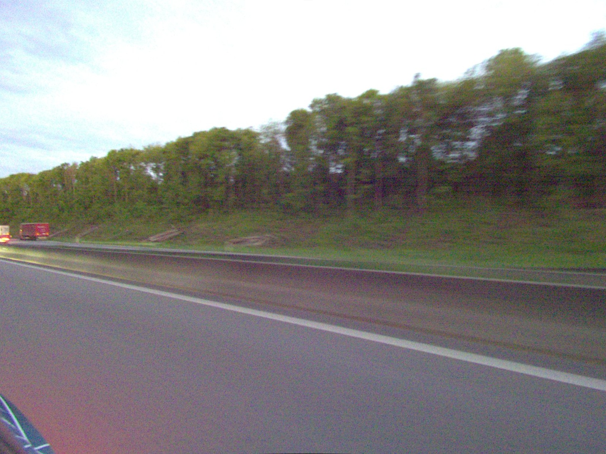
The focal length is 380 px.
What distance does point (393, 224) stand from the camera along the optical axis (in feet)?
195

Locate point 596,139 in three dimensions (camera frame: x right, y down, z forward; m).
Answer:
(41.59, -12.07, 52.61)

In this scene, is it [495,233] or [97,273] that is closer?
[97,273]

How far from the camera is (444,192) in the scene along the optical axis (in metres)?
55.4

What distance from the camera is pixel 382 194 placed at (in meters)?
74.9

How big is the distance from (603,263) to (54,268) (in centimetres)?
2794

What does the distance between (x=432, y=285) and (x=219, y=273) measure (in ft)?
17.1

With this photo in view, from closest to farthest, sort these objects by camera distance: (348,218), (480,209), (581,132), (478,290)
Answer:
(478,290) → (581,132) → (480,209) → (348,218)

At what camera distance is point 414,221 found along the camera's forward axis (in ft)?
191

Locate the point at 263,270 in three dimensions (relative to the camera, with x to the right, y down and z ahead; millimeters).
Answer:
(-834, 888, 7986)

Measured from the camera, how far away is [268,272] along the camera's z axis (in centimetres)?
785

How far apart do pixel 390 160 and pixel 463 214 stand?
65.1ft

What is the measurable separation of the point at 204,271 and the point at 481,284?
6522 millimetres

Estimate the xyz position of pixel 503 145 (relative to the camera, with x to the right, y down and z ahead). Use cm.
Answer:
(3355, -1324, 6250)

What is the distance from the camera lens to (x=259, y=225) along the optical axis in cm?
7936

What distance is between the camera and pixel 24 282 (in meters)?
12.0

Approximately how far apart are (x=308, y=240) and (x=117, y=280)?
169ft

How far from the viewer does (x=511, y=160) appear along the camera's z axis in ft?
176

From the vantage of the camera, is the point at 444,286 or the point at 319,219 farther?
the point at 319,219

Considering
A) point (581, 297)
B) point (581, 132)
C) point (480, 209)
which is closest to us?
point (581, 297)

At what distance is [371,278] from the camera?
620 centimetres

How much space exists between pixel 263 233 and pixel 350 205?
59.9ft

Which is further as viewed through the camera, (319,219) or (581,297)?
(319,219)
